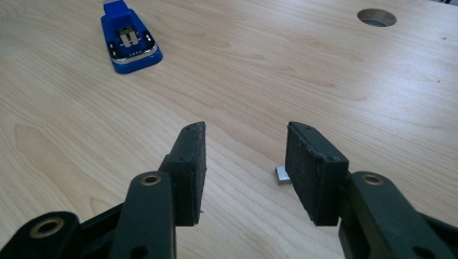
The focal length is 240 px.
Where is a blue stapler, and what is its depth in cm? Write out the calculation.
Location: (132, 46)
Opposite edges: (106, 40), (145, 27)
Span in the image = √((145 − 106)² + (40 − 27)²) = 41 px
True span ≈ 4.9 cm
Distance from the camera = focal length × true span / span in the image = 240 × 4.9 / 41 = 28.7 cm
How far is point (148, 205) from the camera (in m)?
0.06
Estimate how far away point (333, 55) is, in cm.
27.0
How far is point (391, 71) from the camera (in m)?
0.25
